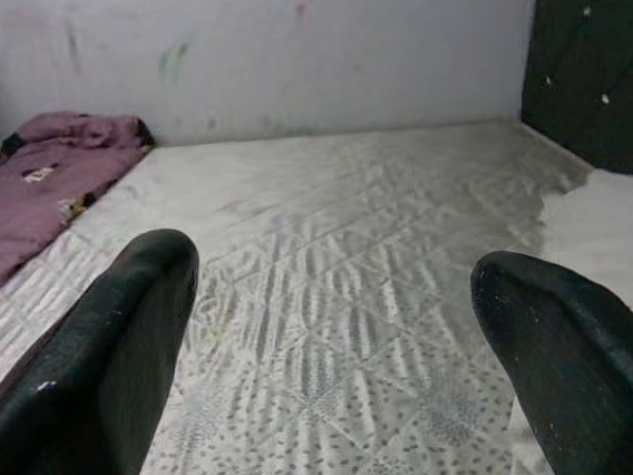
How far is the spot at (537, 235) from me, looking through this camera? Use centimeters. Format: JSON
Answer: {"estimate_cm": 85.3}
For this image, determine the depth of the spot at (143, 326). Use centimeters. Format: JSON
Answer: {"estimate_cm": 7.2}
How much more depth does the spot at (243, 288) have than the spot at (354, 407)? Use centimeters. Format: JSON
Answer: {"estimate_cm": 23.0}
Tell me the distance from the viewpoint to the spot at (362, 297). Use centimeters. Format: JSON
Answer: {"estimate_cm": 72.5}
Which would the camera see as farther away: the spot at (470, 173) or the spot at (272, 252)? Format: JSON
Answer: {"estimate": "spot at (470, 173)"}
